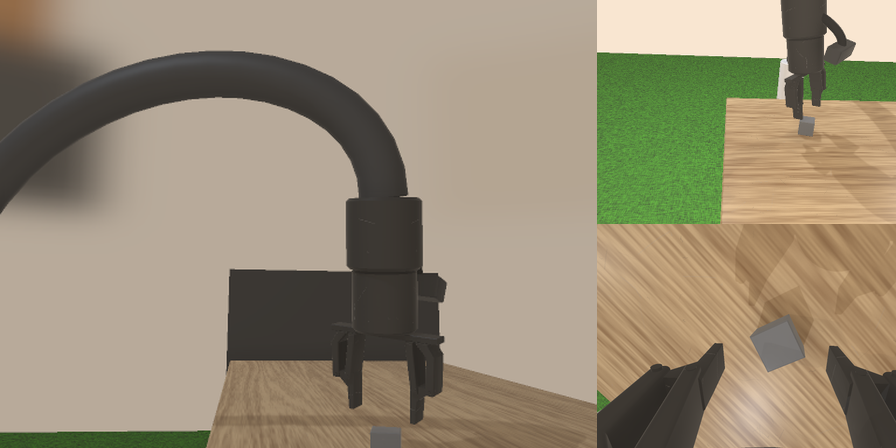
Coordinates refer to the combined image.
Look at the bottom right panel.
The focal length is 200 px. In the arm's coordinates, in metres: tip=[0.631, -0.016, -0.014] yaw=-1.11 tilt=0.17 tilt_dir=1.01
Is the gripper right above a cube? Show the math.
Cube: pixel (778, 343)
Where the gripper would land: (777, 349)
Error right in the image ≈ 0.001 m
Error up in the image ≈ 0.004 m
Image right, in the arm's axes = (cos(yaw), sin(yaw)) = (cos(-1.11), sin(-1.11)) = (0.445, -0.896)
Image up, in the arm's axes = (-sin(yaw), cos(yaw)) = (0.896, 0.445)
Move = error right · image right + error up · image up = 0.001 · (0.445, -0.896) + 0.004 · (0.896, 0.445) = (0.004, 0.001) m
Goal = tip + move = (0.631, -0.016) + (0.004, 0.001) = (0.635, -0.015) m
Length of the move = √(0.004² + 0.001²) = 0.004 m
Lined up (within 0.02 m)? 0.004 < 0.02, so yes
